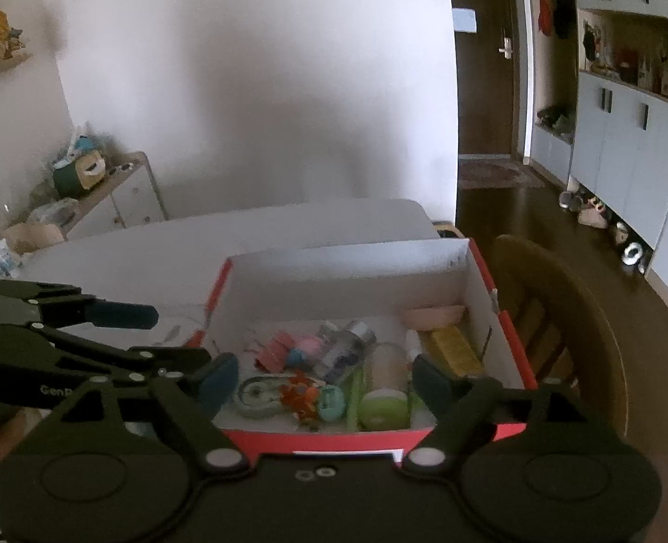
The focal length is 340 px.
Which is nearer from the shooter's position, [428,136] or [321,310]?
[321,310]

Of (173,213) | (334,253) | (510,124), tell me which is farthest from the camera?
(510,124)

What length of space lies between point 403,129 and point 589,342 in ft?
3.515

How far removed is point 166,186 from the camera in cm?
131.6

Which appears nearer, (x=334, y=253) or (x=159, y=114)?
(x=334, y=253)

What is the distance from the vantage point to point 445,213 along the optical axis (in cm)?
141.2

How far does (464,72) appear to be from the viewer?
222.3 centimetres

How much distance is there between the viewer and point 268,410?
318 millimetres

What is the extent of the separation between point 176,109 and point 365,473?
1.395 meters

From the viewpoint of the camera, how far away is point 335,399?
31.2cm

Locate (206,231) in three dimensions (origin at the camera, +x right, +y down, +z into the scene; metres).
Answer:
(-0.256, -0.081, 0.659)

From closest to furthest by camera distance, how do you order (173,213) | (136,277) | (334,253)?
1. (334,253)
2. (136,277)
3. (173,213)

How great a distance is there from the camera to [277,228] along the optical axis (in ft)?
2.071

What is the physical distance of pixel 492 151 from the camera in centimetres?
261.5

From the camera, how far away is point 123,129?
45.09 inches

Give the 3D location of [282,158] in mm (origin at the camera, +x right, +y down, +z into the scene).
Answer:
(-197, -434, 1267)

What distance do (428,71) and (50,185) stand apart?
1428mm

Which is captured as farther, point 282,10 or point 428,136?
point 428,136

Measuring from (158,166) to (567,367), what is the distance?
1.477 m

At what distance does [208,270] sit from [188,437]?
0.525m

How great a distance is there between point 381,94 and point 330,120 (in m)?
0.208

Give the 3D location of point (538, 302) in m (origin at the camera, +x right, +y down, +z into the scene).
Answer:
(0.302, 0.042, 0.444)

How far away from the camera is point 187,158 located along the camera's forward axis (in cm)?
124.9
